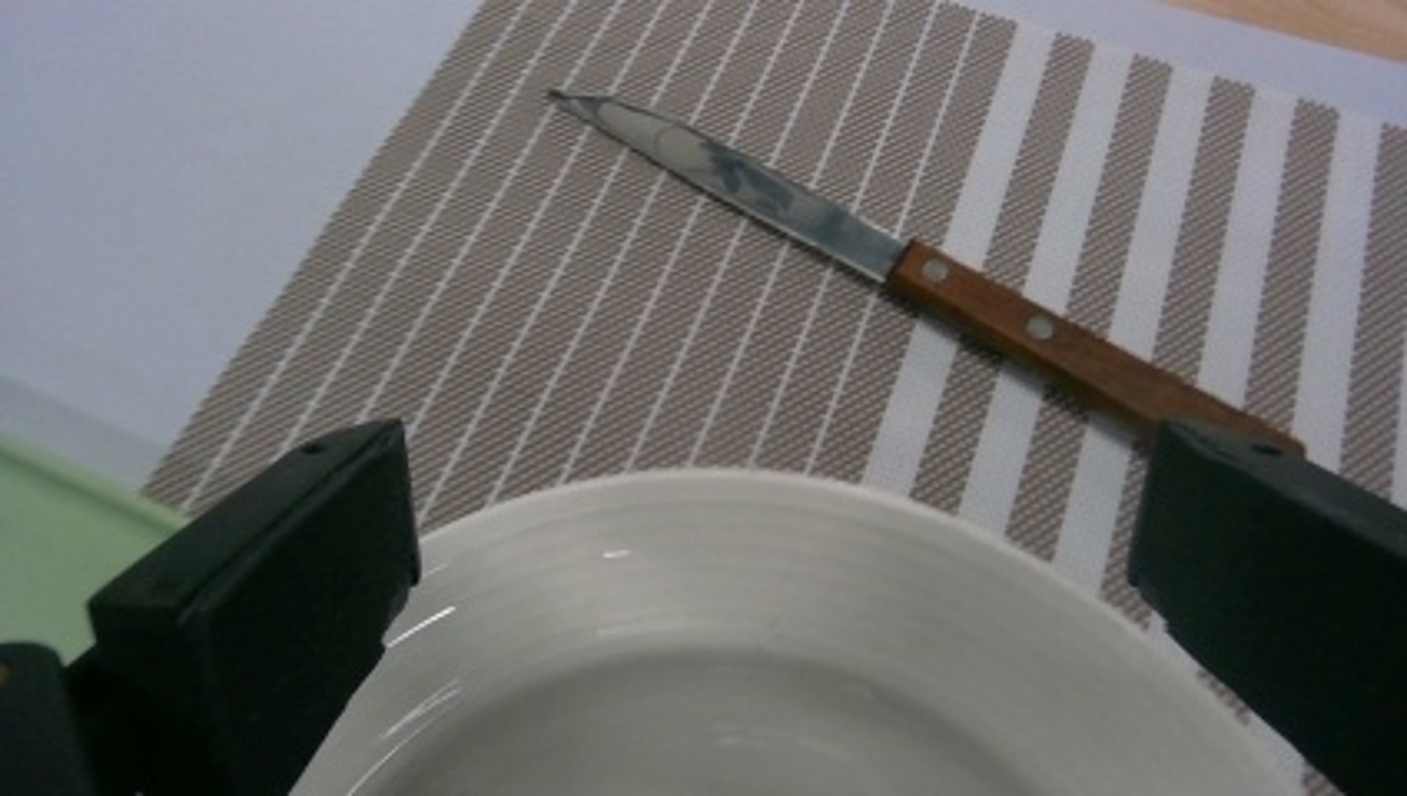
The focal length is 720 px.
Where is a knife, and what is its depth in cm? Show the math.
Position in the image: (1126, 389)
Endpoints: (911, 301), (938, 248)
Apparent size = √((938 - 911)² + (301 - 248)²) = 59 px
True size ≈ 1.4 cm
Distance from the camera = focal length × true size / apparent size = 720 × 1.4 / 59 = 17.1 cm
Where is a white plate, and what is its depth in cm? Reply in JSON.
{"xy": [695, 631], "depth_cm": 12.6}
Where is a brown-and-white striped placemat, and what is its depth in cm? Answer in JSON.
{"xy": [535, 306], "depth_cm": 18.1}
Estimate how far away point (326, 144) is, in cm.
19.8
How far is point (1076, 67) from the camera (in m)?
0.213
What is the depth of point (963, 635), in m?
0.124
